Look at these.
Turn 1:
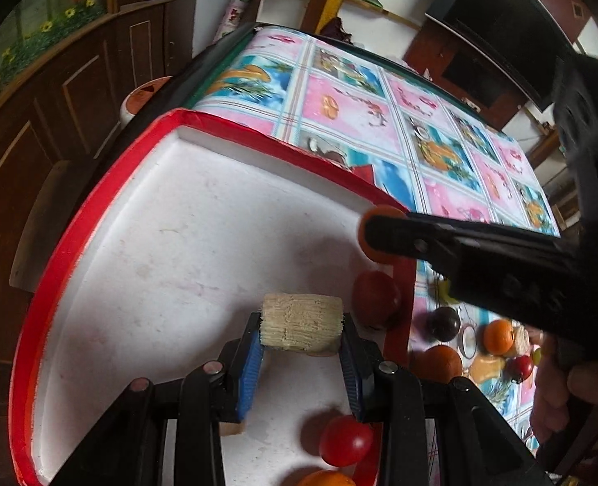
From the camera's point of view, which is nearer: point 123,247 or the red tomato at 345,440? The red tomato at 345,440.
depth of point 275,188 7.2 in.
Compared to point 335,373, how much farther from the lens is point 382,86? 8.6 in.
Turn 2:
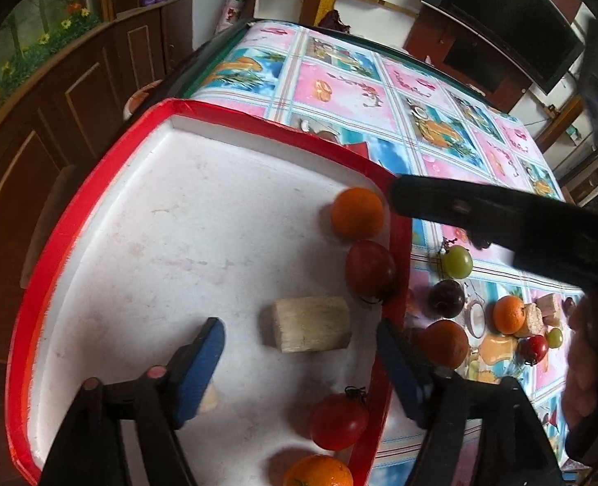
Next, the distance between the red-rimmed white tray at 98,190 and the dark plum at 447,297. 9.5 in.
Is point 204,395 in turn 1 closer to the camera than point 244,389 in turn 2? Yes.
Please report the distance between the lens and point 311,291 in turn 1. 6.1 in.
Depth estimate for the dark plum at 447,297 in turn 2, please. 5.8 in.
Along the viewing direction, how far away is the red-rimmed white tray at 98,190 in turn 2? 4.8 in.
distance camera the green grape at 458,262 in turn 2 6.4 in.
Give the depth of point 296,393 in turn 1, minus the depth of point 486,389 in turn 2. 2.6 in.
